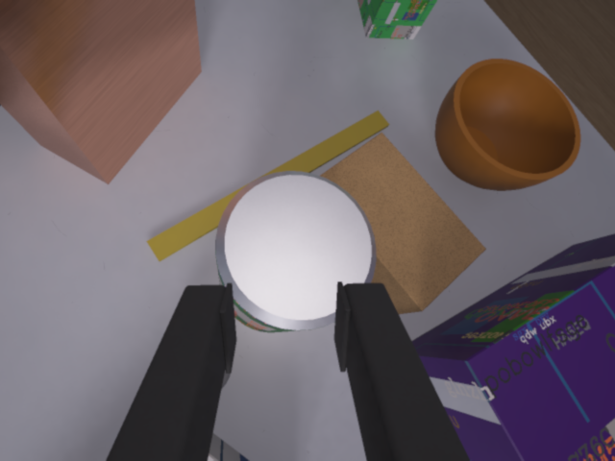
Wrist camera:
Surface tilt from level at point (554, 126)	84 deg
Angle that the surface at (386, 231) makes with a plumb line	90 deg
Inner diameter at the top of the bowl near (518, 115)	0.097 meters
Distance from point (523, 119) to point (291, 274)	0.286 meters
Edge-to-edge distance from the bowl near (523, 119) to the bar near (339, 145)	0.038 meters
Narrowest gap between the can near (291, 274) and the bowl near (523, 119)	0.128 meters
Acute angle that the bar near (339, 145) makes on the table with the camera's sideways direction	36 deg
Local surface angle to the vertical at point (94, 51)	0 deg
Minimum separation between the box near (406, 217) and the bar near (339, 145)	0.012 meters
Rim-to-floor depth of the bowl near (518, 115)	0.055 meters
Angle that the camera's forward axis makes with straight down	21 deg
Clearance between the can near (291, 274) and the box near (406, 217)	0.022 meters
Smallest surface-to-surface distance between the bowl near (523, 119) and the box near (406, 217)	0.036 meters
